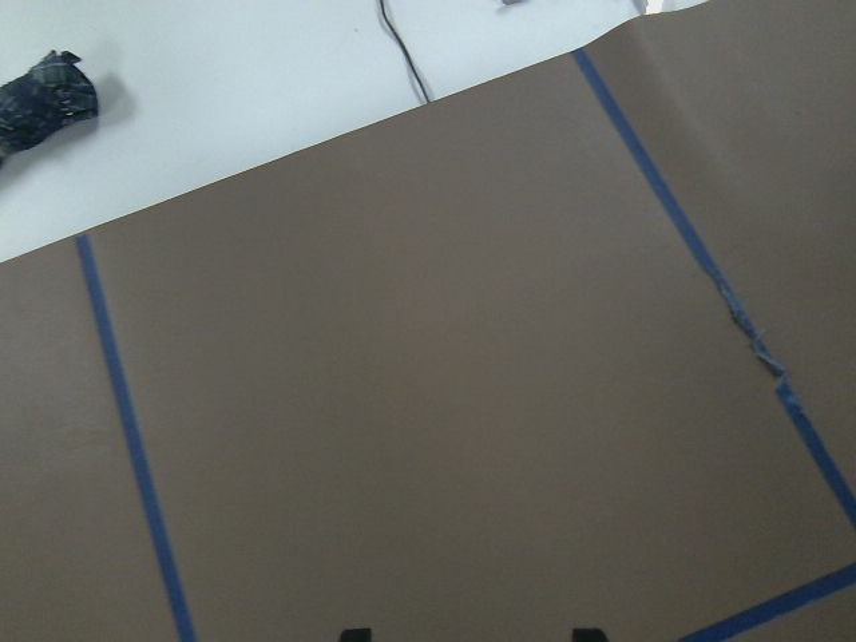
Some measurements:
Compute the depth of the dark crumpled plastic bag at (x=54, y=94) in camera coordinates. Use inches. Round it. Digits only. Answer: 22
